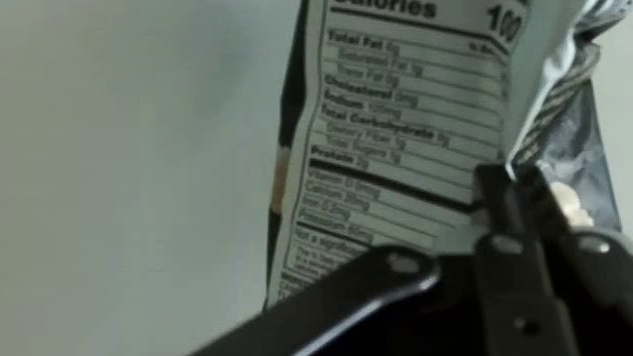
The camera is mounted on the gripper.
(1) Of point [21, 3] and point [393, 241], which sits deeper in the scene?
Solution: point [21, 3]
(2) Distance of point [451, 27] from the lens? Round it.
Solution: approx. 0.15 m
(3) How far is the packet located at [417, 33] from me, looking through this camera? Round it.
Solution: approx. 0.15 m
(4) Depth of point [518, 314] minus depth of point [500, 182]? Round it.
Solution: approx. -0.05 m
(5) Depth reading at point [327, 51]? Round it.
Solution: approx. 0.16 m
